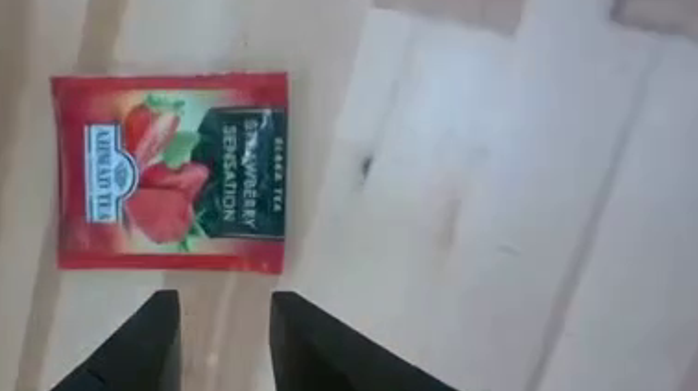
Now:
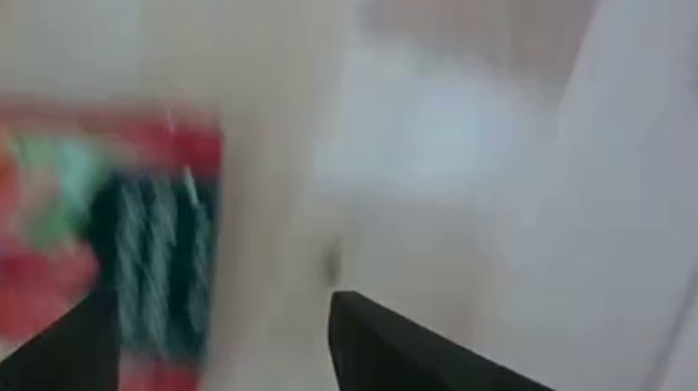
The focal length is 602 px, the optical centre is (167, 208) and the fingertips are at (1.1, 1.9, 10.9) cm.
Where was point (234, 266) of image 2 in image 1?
[300, 171]
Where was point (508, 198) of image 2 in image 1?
[481, 113]
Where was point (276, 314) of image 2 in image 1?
[331, 203]
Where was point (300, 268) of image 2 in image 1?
[345, 170]
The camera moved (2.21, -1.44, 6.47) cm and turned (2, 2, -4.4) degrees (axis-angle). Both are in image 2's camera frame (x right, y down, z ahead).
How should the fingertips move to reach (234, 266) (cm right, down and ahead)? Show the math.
Match in image 1: (300, 171)
Lens distortion: small
Without the rotation = (300, 171) rotated by (-2, -2, 4.4) degrees = (280, 202)
Disparity in y = 202 - 266 = -64 px
Pixels from centre = 202 - 208 = -6 px
Depth = (focal length × move down - pixels from centre × move ahead) / disparity = (602 × (-1.44) - (-6) × 6.47) / (-64) = (-866.88 - (-38.82)) / (-64) = -828.06 / (-64) = 12.9 cm
Right of the camera = (x - centre x) × depth / focal length = (234 - 167) × 12.9 / 602 = 1.4 cm
Down from the camera = (y - centre y) × depth / focal length = (266 - 208) × 12.9 / 602 = 1.2 cm
Offset = (right, down, depth) - fingertips = (1.4, 1.2, 12.9) - (1.1, 1.9, 10.9) = (0.3, -0.7, 2.0) cm
Would closing now pinch that exact spot? no
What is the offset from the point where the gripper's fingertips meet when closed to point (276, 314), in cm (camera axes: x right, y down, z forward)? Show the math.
Match in image 1: (331, 203)
Lens distortion: small
Without the rotation = (331, 203) rotated by (-2, -2, 4.4) degrees = (308, 236)
Disparity in y = 236 - 314 = -78 px
Pixels from centre = 236 - 208 = 28 px
Depth = (focal length × move down - pixels from centre × move ahead) / disparity = (602 × (-1.44) - 28 × 6.47) / (-78) = (-866.88 - 181.16) / (-78) = -1048.04 / (-78) = 13.4 cm
Right of the camera = (x - centre x) × depth / focal length = (276 - 167) × 13.4 / 602 = 2.4 cm
Down from the camera = (y - centre y) × depth / focal length = (314 - 208) × 13.4 / 602 = 2.4 cm
Offset = (right, down, depth) - fingertips = (2.4, 2.4, 13.4) - (1.1, 1.9, 10.9) = (1.3, 0.5, 2.5) cm
Would closing now pinch that exact spot? no
